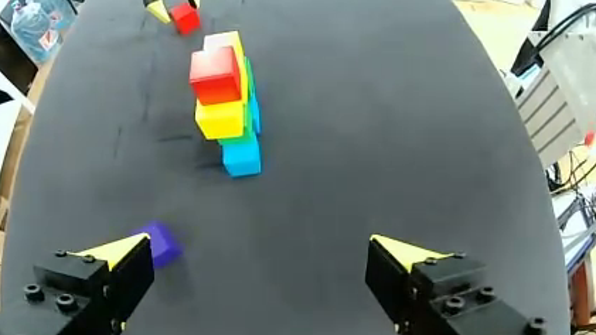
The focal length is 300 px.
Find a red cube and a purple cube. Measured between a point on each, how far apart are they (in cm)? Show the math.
Red cube: at (214, 78), depth ≈ 19.8 cm
Purple cube: at (164, 248), depth ≈ 22.9 cm
Difference across the image ≈ 14.3 cm
Depth difference = 22.9 - 19.8 = 3.1 cm
Straight-line distance = √(difference across the image² + depth difference²) = √(14.3² + 3.1²) = 14.6 cm
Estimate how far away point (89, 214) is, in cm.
28.2
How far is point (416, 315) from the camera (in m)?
0.061
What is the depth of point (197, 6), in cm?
39.6
